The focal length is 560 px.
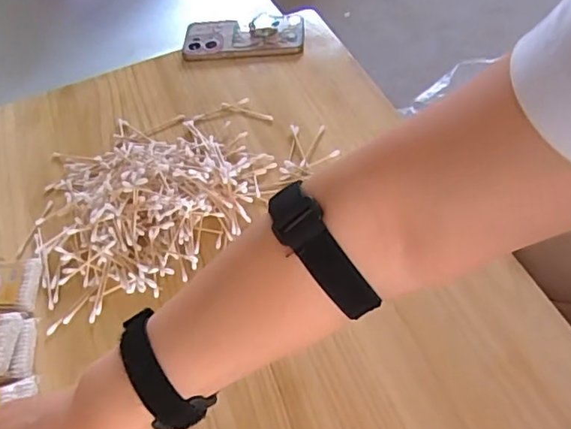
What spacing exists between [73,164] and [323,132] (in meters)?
0.29

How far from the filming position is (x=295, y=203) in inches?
11.82

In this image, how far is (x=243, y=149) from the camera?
2.063ft

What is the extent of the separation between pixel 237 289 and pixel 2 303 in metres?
0.32

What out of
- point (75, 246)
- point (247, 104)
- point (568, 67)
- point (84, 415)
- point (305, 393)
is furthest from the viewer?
point (247, 104)

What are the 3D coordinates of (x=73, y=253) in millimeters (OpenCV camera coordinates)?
(-209, 38, 554)

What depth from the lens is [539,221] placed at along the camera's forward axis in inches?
10.33

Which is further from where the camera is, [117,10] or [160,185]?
[117,10]

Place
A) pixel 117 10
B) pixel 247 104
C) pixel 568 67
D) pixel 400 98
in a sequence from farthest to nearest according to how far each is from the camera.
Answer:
pixel 400 98 > pixel 117 10 > pixel 247 104 > pixel 568 67

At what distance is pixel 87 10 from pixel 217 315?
1.05 metres

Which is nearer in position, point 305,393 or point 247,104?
point 305,393

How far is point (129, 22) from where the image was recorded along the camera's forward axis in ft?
3.98

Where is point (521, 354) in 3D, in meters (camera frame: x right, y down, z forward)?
(0.199, 0.118, 0.474)

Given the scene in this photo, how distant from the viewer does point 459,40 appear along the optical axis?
143.9cm

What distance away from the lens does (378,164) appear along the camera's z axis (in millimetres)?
282

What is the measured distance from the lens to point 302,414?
0.46 metres

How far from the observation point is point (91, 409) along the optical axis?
1.092 ft

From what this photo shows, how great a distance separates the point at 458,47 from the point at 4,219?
47.12 inches

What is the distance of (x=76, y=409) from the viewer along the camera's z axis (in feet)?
1.10

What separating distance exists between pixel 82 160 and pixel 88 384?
36.4 centimetres

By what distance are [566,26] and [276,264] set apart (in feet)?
0.55

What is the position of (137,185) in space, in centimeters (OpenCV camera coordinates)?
(-14.4, -2.8, 55.0)
